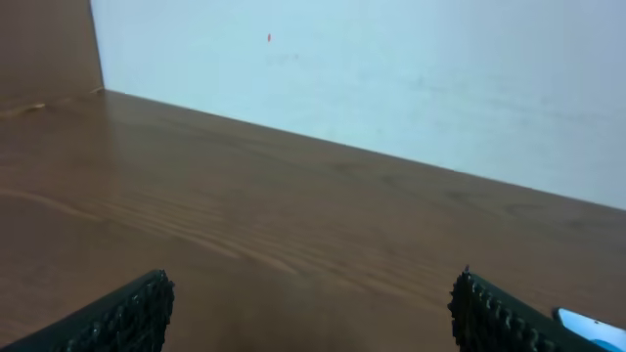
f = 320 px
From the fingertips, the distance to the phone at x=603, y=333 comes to 37 cm.
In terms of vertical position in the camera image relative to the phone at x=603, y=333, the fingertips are further up.
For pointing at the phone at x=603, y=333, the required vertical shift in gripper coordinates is down.
